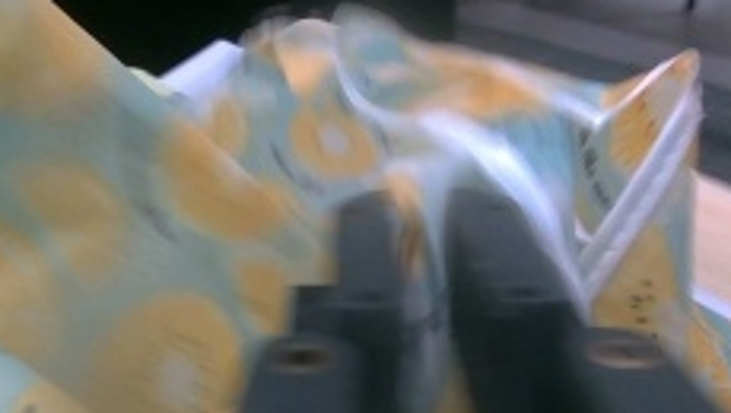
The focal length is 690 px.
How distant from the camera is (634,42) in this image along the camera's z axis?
1682 mm

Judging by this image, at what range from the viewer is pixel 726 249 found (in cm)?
42.2

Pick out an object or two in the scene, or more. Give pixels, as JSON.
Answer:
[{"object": "bag", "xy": [424, 239]}]

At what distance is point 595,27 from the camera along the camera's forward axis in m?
1.755

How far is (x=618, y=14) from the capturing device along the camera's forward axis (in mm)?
1781

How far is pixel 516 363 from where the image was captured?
0.075m
